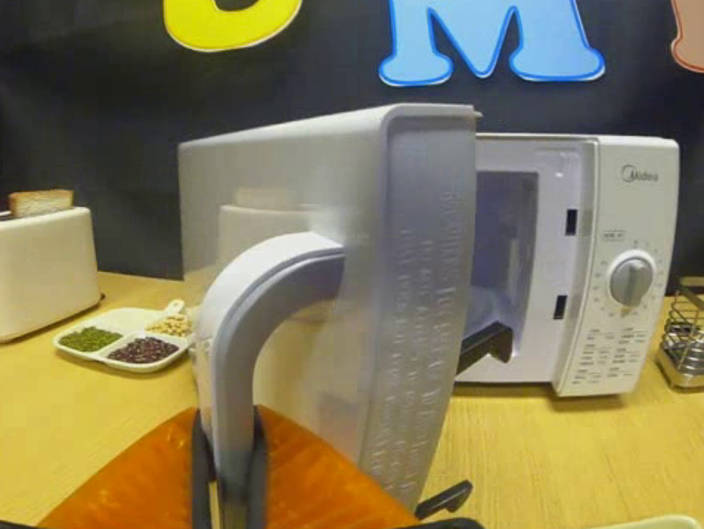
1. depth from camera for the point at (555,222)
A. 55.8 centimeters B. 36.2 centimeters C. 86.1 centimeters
B. 36.2 centimeters
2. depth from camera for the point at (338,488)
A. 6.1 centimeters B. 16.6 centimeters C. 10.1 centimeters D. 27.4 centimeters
C. 10.1 centimeters
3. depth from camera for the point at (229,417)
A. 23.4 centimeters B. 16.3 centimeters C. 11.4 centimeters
C. 11.4 centimeters
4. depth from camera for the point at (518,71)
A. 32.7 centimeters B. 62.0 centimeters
B. 62.0 centimeters
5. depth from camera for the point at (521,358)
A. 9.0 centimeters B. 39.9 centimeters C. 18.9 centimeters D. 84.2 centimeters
B. 39.9 centimeters
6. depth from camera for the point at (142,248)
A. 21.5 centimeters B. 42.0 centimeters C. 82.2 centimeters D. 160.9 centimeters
C. 82.2 centimeters
